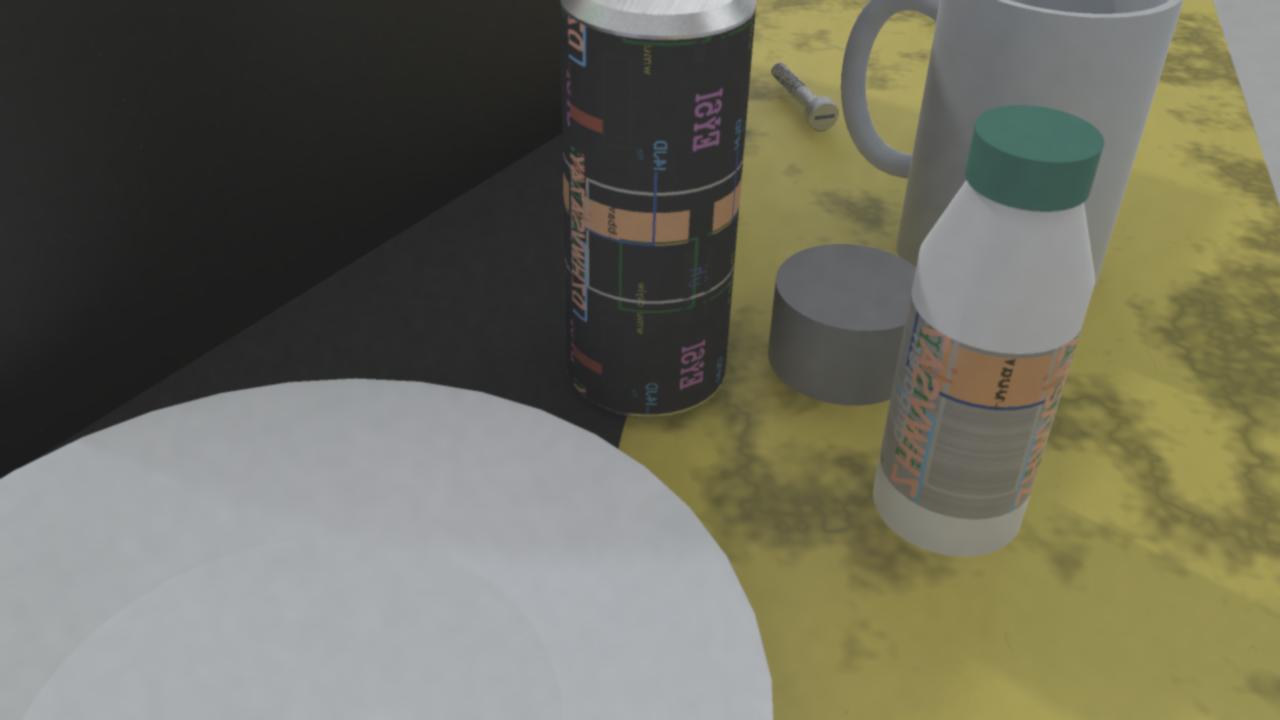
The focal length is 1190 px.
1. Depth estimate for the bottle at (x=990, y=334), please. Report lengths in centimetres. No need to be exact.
Approx. 29 cm
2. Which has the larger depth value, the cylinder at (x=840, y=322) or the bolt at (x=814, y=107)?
The bolt
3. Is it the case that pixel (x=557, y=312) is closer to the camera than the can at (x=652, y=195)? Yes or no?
No
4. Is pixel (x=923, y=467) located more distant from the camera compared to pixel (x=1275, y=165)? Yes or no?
No
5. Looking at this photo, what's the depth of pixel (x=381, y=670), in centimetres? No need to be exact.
Approx. 30 cm
